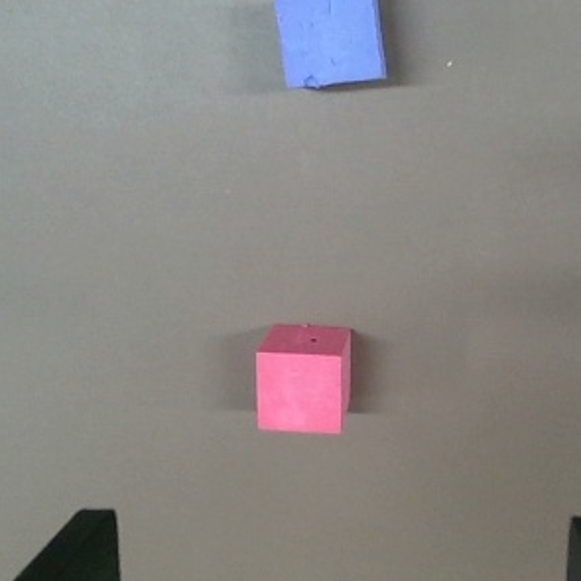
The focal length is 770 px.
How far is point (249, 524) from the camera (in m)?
0.627
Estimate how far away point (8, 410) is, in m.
0.611
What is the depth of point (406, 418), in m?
0.597
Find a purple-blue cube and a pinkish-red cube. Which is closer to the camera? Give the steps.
Purple-blue cube: at (329, 36), depth ≈ 47.3 cm
Pinkish-red cube: at (304, 381), depth ≈ 53.0 cm
Compare the depths: 47.3 < 53.0
Closer: purple-blue cube
